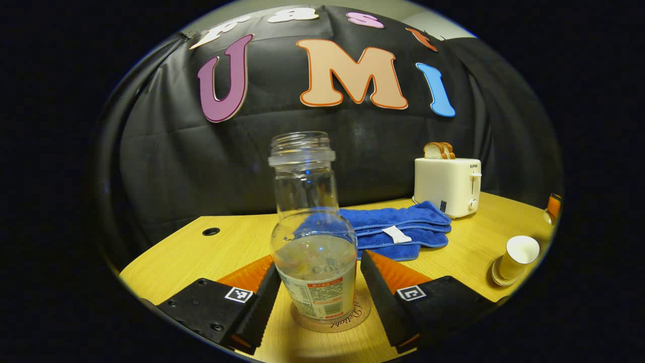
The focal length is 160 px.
depth of point (240,116)
1) 79.6 cm 2) 39.1 cm
2

Would you say point (279,102) is behind point (305,266), depth-wise, from the camera's view?
1) No 2) Yes
2

From where the camera sits, does point (293,78) lie nearer than point (417,194)?
1) No 2) Yes
2

how far away is point (265,245) from the camera in this shot
1) 15.5 cm 2) 4.1 cm 3) 8.0 cm 4) 30.1 cm
4

Quick check: how far is point (305,266) from point (279,102)?
1) 117.3 cm 2) 28.3 cm 3) 45.5 cm 4) 73.0 cm
3

